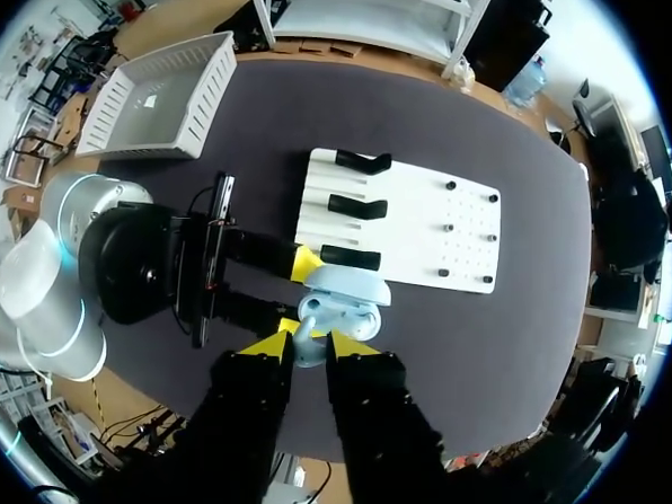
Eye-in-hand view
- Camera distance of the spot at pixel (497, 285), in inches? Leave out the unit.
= 12.1
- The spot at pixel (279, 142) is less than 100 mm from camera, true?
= no
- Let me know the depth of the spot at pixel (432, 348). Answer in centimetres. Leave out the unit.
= 30.2
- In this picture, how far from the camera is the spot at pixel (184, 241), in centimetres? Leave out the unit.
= 13.9
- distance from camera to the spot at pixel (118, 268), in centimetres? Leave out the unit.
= 8.5
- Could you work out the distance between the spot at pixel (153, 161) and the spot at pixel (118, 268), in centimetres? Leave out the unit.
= 34.2
